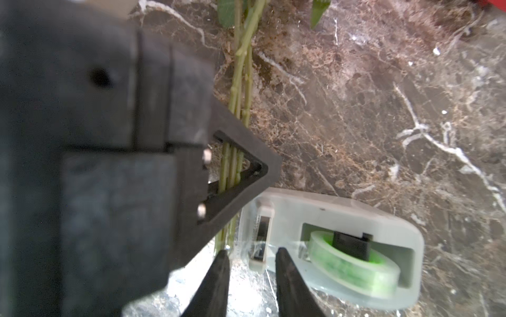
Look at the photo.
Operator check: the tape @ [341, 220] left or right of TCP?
right
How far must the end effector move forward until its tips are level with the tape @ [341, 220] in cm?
~2.4 centimetres
